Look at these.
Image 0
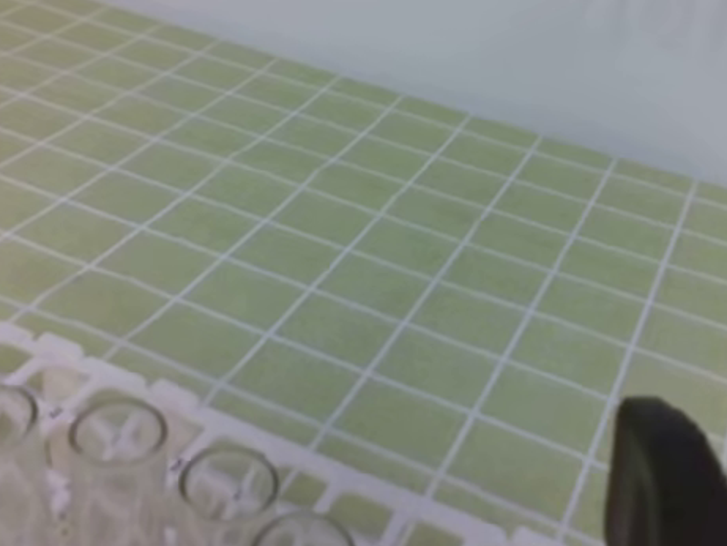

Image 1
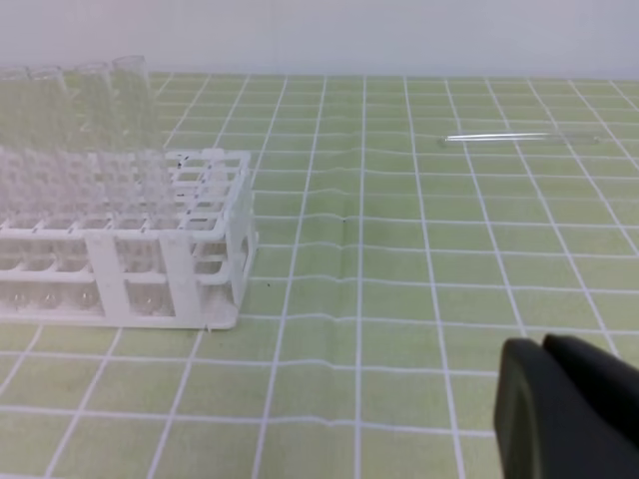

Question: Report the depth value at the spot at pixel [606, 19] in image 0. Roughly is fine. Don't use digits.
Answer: five hundred eighty-one millimetres

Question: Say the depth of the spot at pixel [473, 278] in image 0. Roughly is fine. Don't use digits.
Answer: four hundred seventy-nine millimetres

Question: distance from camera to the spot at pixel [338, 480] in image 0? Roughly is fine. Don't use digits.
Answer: three hundred fifty-five millimetres

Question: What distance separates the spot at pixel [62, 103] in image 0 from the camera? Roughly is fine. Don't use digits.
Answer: five hundred eighty-two millimetres

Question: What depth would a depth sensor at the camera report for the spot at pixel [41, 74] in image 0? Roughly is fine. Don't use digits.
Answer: six hundred thirteen millimetres

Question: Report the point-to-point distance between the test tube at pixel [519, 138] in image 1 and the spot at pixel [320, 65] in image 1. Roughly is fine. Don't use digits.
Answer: two hundred eighty-nine millimetres

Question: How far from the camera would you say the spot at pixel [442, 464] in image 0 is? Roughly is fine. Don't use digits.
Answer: three hundred sixty-eight millimetres

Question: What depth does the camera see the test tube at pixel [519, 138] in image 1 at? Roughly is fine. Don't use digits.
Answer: five hundred eighty-nine millimetres

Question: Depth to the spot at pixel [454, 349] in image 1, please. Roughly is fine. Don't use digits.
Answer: three hundred forty-four millimetres

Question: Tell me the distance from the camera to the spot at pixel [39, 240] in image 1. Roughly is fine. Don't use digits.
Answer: three hundred thirty-one millimetres

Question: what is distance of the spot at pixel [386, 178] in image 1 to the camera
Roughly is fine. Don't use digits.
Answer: five hundred twenty-two millimetres

